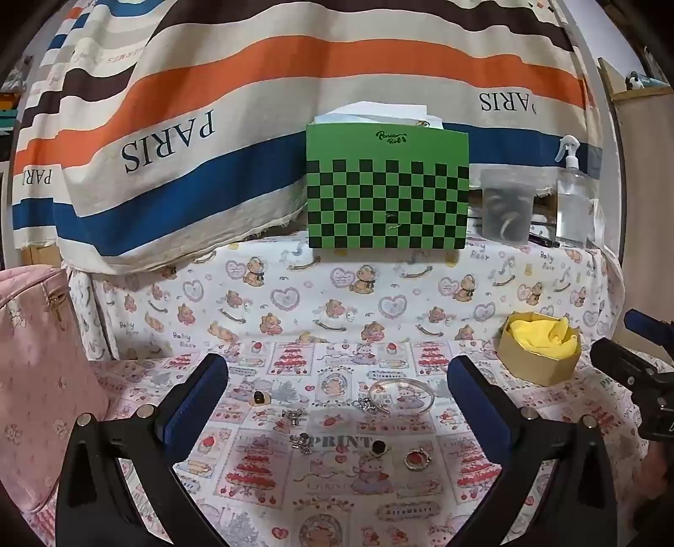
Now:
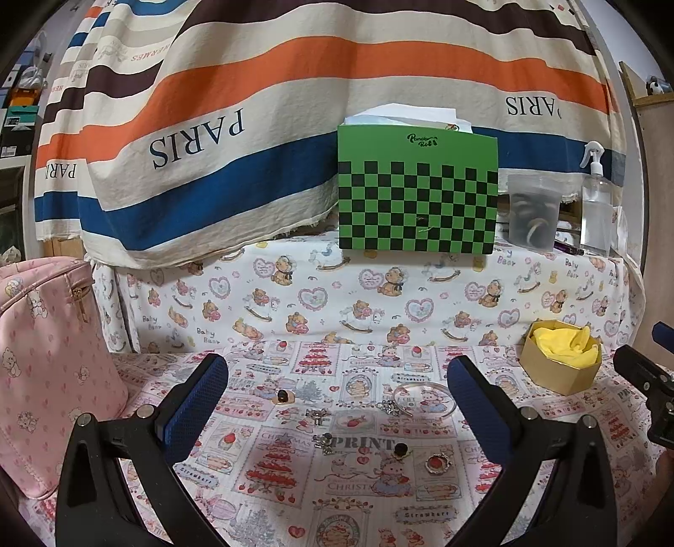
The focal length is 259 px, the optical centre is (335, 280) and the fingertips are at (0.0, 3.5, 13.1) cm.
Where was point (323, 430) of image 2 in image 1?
[300, 430]
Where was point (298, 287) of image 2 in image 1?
[270, 288]
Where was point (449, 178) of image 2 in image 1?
[418, 174]
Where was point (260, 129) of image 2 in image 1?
[230, 130]
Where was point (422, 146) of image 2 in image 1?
[391, 143]
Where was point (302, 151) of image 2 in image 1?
[272, 151]
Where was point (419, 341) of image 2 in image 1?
[394, 338]
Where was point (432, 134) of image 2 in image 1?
[401, 131]
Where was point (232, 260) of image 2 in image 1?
[204, 262]
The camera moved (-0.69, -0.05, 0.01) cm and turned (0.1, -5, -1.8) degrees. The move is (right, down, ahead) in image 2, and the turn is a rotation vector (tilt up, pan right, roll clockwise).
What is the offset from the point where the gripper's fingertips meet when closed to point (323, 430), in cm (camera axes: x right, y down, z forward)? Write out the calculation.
In image 1: (300, 430)
Lens distortion: too large to triangulate
Estimated depth: about 19.9 cm
Right of the camera: about -1.1 cm
Down from the camera: about 13.1 cm
Offset = (right, down, depth) - fingertips = (-1.1, 13.1, 19.9) - (0.0, 3.5, 13.1) = (-1.1, 9.6, 6.8) cm
Would the fingertips close on that exact spot? no
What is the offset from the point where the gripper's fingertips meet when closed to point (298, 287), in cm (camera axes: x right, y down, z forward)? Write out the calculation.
In image 1: (270, 288)
Lens distortion: small
Corrected for the turn = (270, 288) rotated by (-0.1, 5, 1.8) degrees = (293, 287)
Disparity in x = 293 - 298 = -5 px, too small to triangulate
Estimated depth: about 31.7 cm
Right of the camera = (x - centre x) * depth / focal length = (298 - 335) * 31.7 / 259 = -4.5 cm
Down from the camera = (y - centre y) * depth / focal length = (287 - 280) * 31.7 / 259 = 0.9 cm
Offset = (right, down, depth) - fingertips = (-4.5, 0.9, 31.7) - (0.0, 3.5, 13.1) = (-4.5, -2.6, 18.6) cm
Would the fingertips close on that exact spot? no
